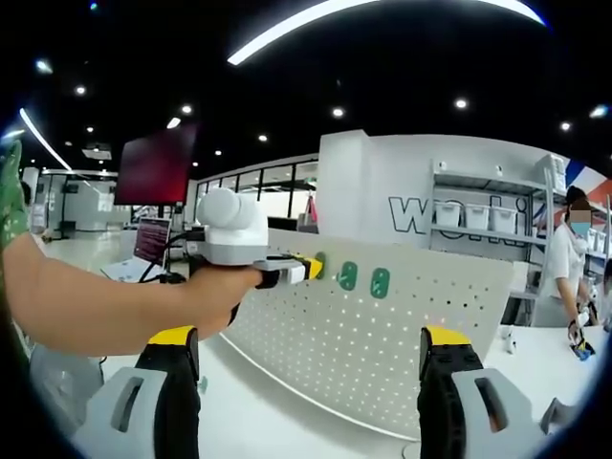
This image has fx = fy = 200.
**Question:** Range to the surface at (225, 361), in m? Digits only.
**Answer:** 0.442

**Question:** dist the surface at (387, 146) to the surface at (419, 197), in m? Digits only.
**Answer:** 0.880

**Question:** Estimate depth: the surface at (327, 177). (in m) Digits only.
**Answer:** 2.872

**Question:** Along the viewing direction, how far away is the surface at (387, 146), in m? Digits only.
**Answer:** 2.568

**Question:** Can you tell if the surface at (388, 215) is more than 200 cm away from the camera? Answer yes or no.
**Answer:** Yes.

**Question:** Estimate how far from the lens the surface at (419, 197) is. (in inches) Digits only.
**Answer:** 91.5

